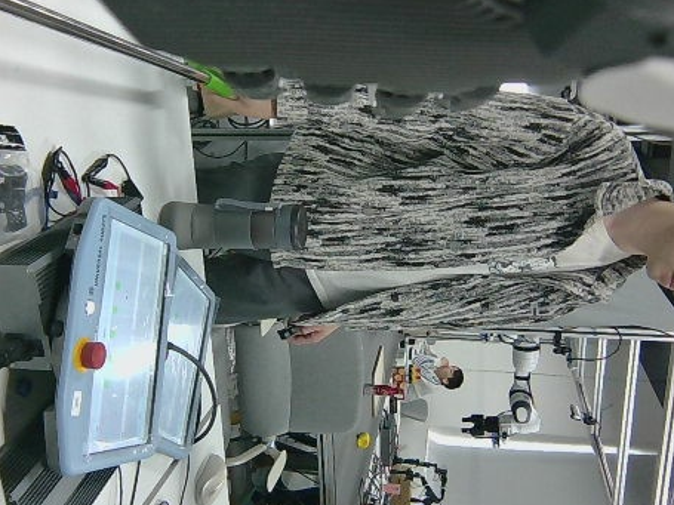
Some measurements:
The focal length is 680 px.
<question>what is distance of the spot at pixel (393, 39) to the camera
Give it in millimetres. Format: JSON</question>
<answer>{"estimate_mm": 94}</answer>
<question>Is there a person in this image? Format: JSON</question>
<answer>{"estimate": true}</answer>
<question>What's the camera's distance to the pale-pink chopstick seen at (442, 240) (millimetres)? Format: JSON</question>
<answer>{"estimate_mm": null}</answer>
